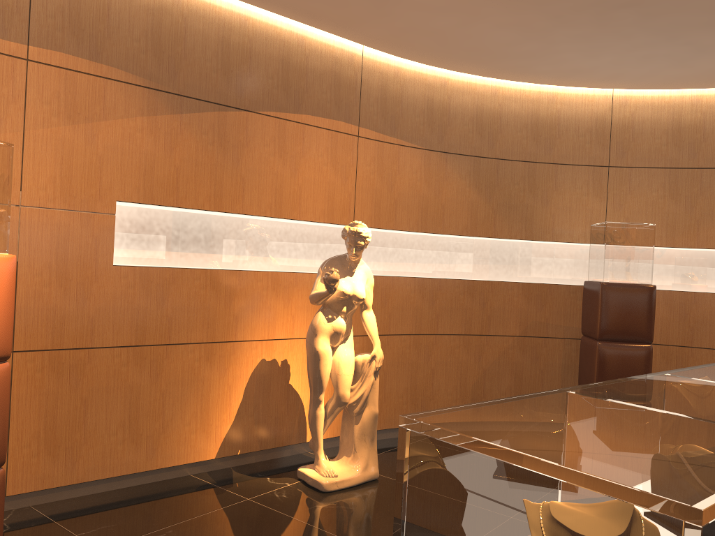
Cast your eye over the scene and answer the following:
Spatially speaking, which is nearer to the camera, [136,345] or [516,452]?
[516,452]

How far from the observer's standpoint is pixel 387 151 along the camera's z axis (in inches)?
210

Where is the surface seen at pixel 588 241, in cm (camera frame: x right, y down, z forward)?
(222, -26, 593)

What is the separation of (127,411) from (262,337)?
3.54ft

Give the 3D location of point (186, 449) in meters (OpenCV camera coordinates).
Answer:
(-1.17, 1.24, 4.25)

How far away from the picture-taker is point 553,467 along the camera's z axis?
3.39 feet

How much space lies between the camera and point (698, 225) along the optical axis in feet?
18.9

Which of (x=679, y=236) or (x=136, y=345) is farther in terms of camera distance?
(x=679, y=236)

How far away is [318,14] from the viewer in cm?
443

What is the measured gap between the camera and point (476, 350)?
5.80 m

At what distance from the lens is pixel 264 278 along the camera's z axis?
4604 millimetres

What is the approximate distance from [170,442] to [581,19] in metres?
4.03

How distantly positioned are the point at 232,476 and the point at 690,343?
428 cm

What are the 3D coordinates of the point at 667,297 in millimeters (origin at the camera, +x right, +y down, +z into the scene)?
(2915, 279, 5816)

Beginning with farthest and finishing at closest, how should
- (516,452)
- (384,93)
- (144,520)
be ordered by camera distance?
1. (384,93)
2. (144,520)
3. (516,452)

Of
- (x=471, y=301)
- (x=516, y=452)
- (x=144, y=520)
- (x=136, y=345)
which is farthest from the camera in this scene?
(x=471, y=301)

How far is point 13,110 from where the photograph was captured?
137 inches

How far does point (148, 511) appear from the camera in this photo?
3.68 metres

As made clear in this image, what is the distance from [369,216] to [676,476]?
14.2ft

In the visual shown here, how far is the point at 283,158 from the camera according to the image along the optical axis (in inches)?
184

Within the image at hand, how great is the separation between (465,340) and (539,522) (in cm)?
478

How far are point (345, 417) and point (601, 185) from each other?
11.1 feet
